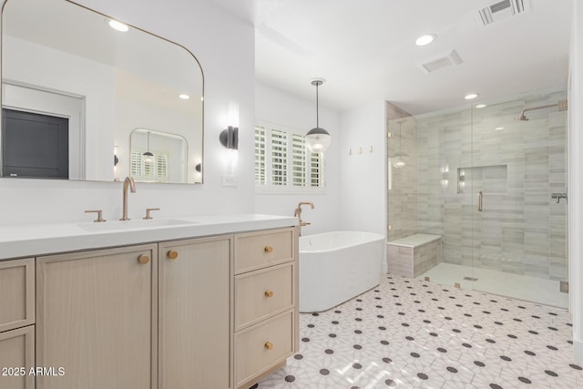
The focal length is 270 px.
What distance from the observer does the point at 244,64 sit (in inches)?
84.4

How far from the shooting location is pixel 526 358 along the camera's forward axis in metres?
1.88

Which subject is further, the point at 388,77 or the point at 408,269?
the point at 408,269

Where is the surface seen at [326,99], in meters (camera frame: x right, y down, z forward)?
(0.50, -1.35, 3.89)

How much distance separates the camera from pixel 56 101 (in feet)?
4.56

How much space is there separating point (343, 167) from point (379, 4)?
8.52ft

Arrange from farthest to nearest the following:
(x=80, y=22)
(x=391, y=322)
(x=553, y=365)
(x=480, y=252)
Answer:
(x=480, y=252)
(x=391, y=322)
(x=553, y=365)
(x=80, y=22)

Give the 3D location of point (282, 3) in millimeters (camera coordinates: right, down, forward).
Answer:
(-62, -1363, 1944)

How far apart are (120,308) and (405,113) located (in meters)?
4.54

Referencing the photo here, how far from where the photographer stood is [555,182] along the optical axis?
325 cm

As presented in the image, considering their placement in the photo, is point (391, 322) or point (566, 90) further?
point (566, 90)

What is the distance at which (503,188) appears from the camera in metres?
3.68

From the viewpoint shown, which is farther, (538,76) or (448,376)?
(538,76)

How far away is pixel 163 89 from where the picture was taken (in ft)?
5.81

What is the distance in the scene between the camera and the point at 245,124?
2154 millimetres

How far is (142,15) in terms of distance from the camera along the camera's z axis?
5.37 feet

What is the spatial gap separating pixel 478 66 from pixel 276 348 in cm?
326

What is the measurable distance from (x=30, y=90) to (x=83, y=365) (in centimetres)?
128

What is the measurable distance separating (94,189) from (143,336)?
2.83 feet

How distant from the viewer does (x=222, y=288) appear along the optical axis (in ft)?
4.45

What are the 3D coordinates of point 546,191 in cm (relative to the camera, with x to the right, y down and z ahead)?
(314, -3, 337)

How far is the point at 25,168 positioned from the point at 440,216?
458 centimetres

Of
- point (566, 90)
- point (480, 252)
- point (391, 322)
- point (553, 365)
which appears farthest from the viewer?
point (480, 252)
